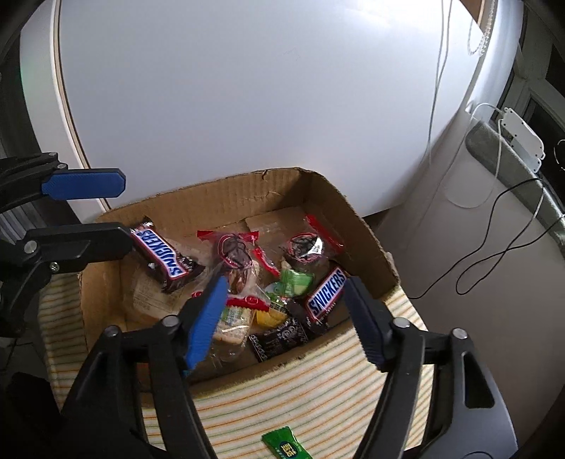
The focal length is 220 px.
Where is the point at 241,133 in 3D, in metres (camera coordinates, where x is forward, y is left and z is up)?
(0.205, 0.042, 0.091)

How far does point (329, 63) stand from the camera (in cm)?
17.4

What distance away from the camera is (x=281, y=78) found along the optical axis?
0.568 ft

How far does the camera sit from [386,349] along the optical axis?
6.1cm

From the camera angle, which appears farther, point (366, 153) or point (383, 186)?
point (383, 186)

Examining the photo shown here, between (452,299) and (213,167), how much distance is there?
60.5cm

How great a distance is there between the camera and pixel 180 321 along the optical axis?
7.2cm

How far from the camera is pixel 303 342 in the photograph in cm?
16.8

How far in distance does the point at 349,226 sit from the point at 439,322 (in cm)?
51.3

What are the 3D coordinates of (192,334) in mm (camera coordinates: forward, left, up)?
(67, 33, -41)

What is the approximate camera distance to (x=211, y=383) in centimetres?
12.3

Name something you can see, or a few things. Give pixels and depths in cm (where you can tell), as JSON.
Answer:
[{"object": "striped cloth", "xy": [317, 388], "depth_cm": 15.2}, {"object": "green packet", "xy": [284, 443]}]

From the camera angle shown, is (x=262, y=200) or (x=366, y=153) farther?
(x=366, y=153)

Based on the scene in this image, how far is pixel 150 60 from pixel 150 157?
3.76 inches

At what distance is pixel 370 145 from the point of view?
0.303 meters

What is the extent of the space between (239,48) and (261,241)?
19.5 centimetres

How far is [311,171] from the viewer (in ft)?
0.796

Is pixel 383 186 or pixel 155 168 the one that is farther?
pixel 383 186
